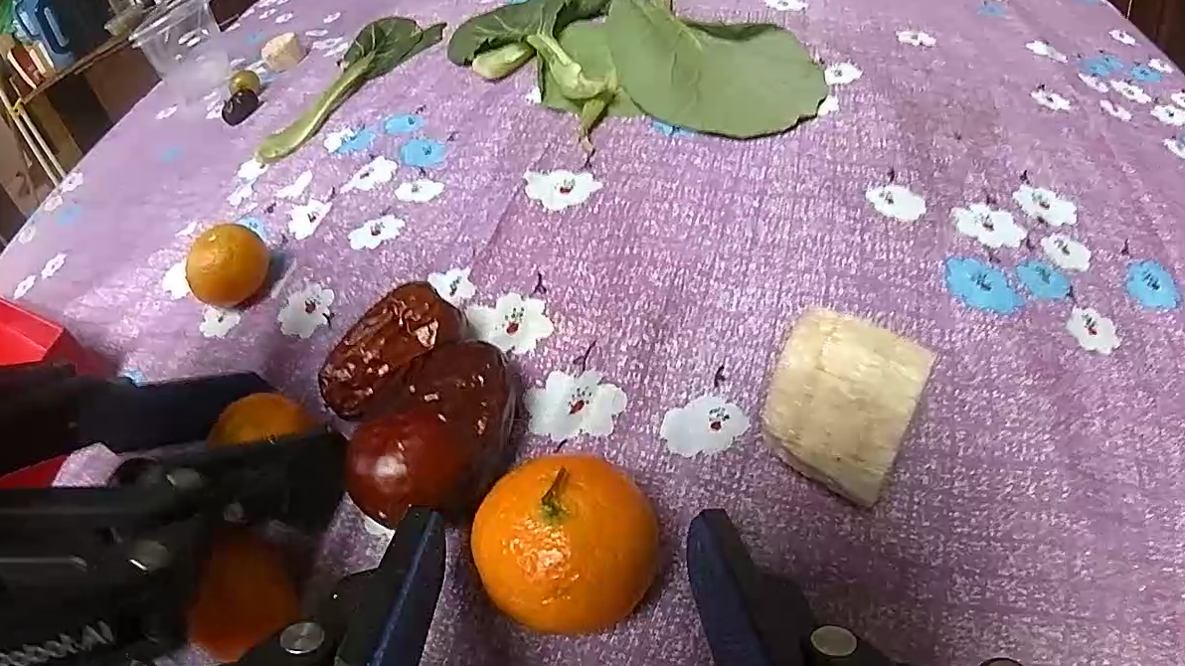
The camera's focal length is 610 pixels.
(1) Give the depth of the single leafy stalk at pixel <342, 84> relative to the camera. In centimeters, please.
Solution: about 30.6 cm
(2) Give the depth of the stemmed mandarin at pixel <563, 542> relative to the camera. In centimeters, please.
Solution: about 10.5 cm
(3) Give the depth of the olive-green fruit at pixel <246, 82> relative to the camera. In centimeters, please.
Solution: about 34.7 cm
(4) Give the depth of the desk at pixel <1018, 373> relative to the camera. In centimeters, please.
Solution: about 13.2 cm
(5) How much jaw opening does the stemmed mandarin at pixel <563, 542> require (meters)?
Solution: about 0.037 m
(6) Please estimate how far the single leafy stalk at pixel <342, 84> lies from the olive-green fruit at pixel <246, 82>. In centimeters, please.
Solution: about 10.6 cm
